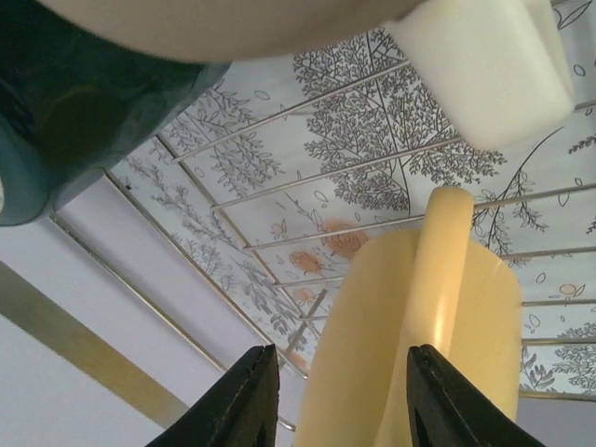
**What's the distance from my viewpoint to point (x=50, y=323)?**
around 165 millimetres

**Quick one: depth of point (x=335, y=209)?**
around 214 millimetres

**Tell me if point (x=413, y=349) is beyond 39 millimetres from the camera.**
yes

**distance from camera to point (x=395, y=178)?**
around 186 millimetres

